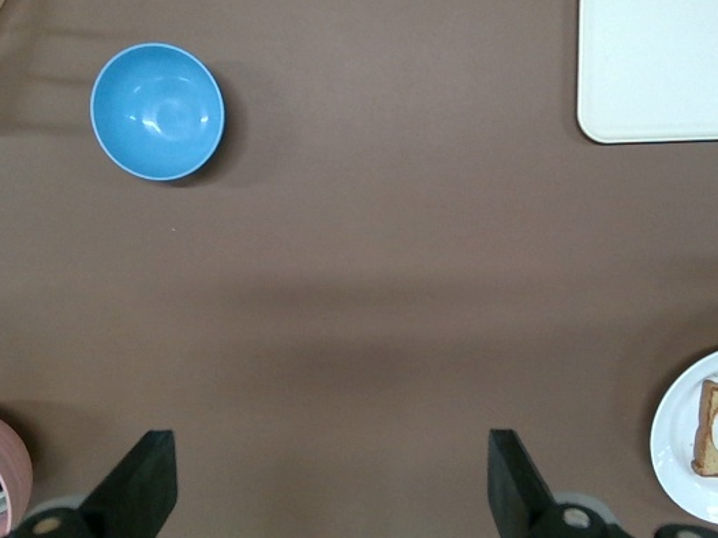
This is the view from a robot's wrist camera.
The bread at pixel (707, 463) is the destination. Which way should the blue round bowl at pixel (154, 98) be pushed: left or right?
=> Right.
The direction from the blue round bowl at pixel (154, 98) to the bread at pixel (707, 463) in the image: down or up?
=> Down.
Based on the image, is the blue round bowl at pixel (154, 98) less than 20 centimetres across? True or false?
=> True.
